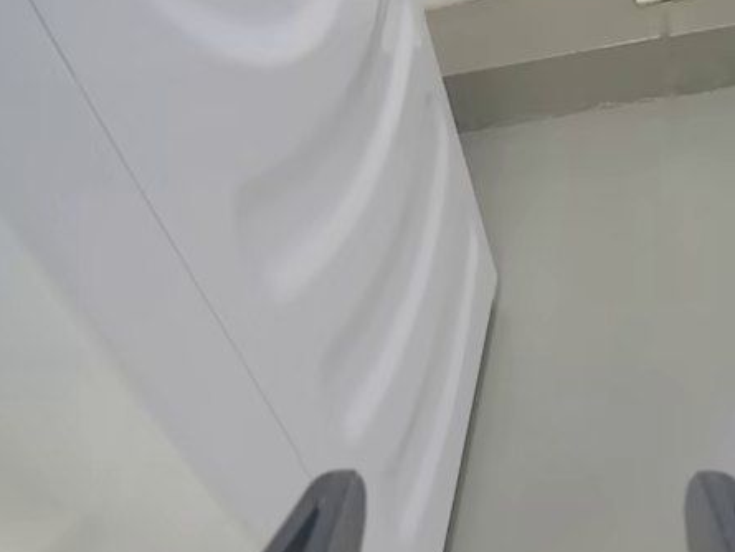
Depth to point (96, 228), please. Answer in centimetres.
25.2 centimetres.

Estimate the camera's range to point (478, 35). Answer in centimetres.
Depth: 91.7 centimetres.

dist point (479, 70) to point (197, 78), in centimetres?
That's roughly 59.9 centimetres.

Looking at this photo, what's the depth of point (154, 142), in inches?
About 11.0 inches from the camera.

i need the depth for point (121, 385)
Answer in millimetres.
Point (121, 385) sits about 255 millimetres away.

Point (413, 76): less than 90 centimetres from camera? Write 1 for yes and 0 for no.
1

